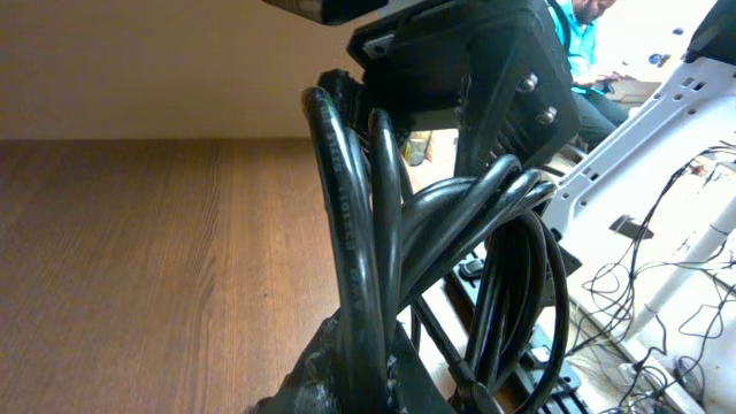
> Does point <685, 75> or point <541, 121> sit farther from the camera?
Point <685, 75>, by depth.
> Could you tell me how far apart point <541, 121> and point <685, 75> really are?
Looks like 273 mm.
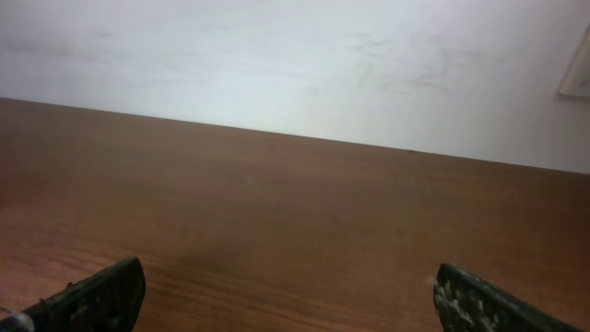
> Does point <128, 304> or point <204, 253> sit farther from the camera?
Point <204, 253>, by depth.
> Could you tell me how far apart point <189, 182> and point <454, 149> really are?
Looks like 500 mm.
